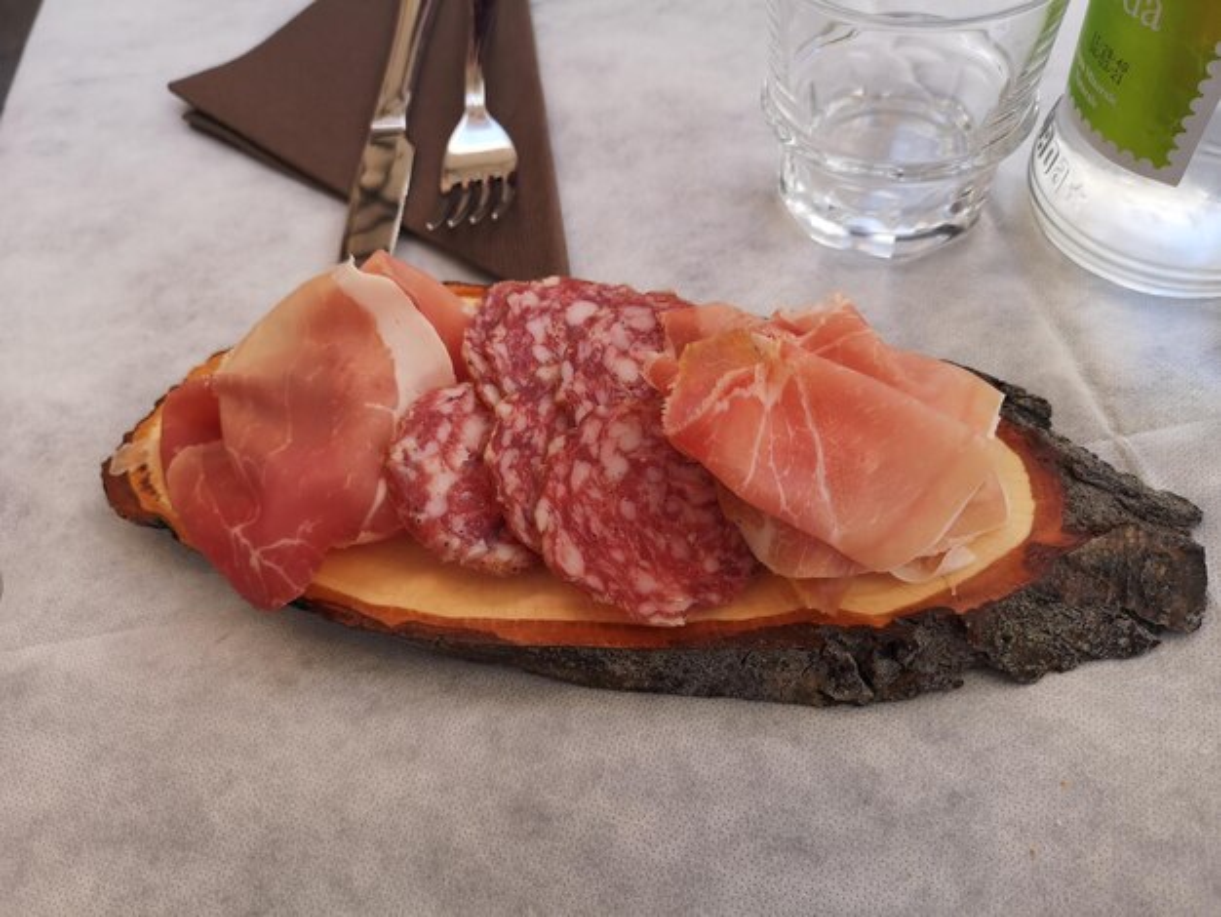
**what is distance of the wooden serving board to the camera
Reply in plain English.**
The wooden serving board sits about 538 mm away.

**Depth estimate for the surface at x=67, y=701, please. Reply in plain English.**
I'd estimate 576 mm.

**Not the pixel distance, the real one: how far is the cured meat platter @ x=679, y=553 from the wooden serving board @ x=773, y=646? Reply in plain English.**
Looks like 39 mm.

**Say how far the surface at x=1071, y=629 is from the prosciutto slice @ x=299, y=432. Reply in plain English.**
Somewhere around 240 mm.

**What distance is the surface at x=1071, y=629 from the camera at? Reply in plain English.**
I'd say 543 mm.

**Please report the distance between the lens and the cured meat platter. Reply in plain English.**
Looks like 533 mm.

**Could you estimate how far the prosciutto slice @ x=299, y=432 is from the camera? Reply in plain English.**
Roughly 563 mm.

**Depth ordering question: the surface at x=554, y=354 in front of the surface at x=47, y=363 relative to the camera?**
yes

